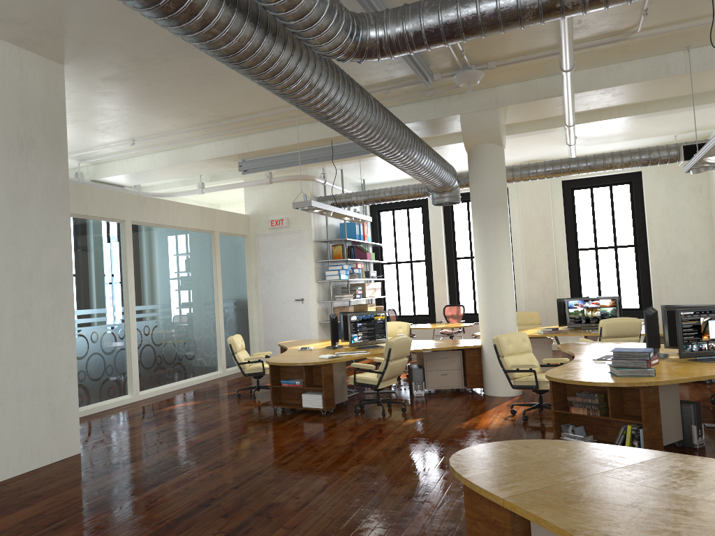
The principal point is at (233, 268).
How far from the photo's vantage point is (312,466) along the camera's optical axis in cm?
594

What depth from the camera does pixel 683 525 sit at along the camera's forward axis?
7.59 ft

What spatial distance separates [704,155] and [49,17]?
22.6 feet

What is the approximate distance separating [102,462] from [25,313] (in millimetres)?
1765

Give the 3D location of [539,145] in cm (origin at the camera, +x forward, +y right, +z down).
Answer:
(1288, 636, -255)

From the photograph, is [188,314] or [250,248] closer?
[188,314]

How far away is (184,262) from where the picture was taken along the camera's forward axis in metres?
12.0

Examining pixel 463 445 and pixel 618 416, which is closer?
pixel 618 416

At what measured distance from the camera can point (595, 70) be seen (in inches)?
323

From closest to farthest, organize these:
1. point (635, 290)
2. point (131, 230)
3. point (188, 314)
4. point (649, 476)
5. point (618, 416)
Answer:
point (649, 476), point (618, 416), point (131, 230), point (188, 314), point (635, 290)

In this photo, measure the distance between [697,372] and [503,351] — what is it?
2.12m

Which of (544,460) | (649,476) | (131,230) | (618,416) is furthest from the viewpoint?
(131,230)

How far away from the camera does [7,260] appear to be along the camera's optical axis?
6254 millimetres

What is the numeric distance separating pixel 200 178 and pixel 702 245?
35.8 feet

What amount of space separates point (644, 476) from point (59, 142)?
615cm

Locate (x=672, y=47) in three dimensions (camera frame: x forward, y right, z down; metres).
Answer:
(7.65, 5.41, -2.72)

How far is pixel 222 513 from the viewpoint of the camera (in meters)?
4.80

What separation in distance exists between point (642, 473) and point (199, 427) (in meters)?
5.69

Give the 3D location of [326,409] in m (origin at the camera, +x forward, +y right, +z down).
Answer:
(8.24, 1.23, 1.88)

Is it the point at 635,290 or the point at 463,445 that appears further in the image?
the point at 635,290

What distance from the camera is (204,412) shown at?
29.6 ft

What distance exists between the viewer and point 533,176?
11.1 m

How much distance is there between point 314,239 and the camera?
1368 centimetres
